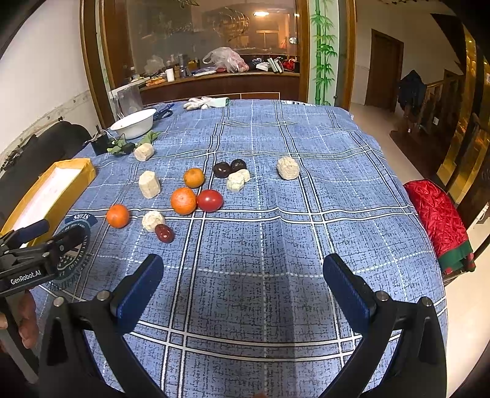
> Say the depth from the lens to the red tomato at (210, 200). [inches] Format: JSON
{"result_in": 9.1}
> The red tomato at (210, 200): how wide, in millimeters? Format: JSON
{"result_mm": 34}
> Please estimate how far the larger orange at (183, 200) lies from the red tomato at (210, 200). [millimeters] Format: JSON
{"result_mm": 34}
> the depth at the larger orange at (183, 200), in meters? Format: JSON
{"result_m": 0.228}
